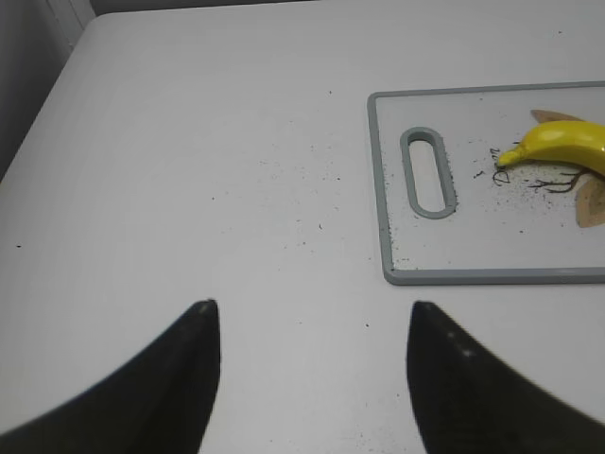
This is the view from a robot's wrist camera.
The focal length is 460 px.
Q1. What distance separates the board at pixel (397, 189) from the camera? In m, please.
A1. about 0.417 metres

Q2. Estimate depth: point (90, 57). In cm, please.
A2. about 58.6 centimetres

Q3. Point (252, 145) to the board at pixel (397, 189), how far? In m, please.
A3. about 0.154 metres

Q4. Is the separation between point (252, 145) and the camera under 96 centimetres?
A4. yes

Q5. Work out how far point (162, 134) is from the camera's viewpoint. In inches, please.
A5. about 19.3 inches

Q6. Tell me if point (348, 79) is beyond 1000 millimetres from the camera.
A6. no

